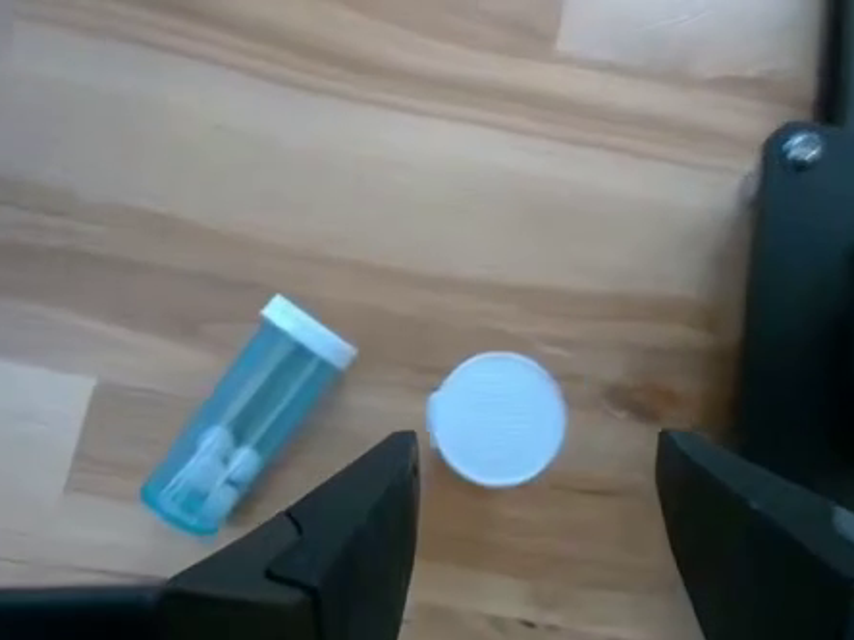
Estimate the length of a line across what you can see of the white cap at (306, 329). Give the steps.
Actual size ≈ 2.6 cm
Edge pixels: (269, 303), (351, 360)
Apparent size = √((351 − 269)² + (360 − 303)²) = 100 px
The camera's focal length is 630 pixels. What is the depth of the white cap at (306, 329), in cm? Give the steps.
Distance from the camera = focal length × actual size / apparent size = 630 × 2.6 / 100 = 16.4 cm
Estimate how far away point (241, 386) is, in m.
0.167
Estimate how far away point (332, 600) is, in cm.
6.3
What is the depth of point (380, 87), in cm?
19.6
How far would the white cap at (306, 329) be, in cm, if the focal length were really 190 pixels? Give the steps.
Distance from the camera = focal length × actual size / apparent size = 190 × 2.6 / 100 = 4.9 cm
